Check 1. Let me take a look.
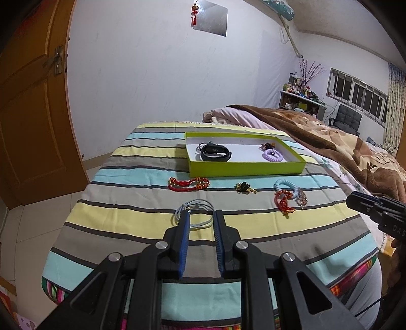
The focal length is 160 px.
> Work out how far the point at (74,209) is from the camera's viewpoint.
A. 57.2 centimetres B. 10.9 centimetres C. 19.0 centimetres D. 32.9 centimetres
C
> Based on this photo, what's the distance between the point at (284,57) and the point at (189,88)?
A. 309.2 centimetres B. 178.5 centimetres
B
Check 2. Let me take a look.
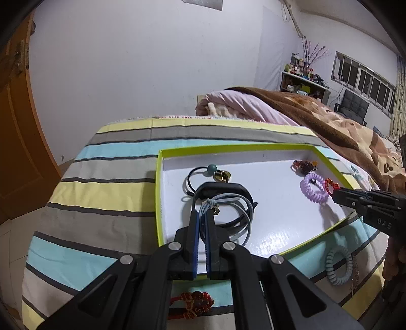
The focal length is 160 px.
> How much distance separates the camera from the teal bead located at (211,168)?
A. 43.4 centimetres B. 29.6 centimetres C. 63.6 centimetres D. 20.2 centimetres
D
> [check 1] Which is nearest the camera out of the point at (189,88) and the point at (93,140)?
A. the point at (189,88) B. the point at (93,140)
B
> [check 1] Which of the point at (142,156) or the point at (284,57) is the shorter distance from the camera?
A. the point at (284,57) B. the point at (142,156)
B
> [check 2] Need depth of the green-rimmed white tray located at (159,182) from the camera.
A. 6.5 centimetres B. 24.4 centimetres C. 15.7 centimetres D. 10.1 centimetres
C
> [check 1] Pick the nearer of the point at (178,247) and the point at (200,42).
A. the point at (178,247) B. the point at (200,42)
A
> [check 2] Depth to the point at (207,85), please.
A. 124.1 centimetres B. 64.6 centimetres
A
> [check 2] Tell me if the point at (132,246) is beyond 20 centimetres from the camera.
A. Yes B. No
B
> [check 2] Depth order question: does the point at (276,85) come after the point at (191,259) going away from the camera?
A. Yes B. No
A
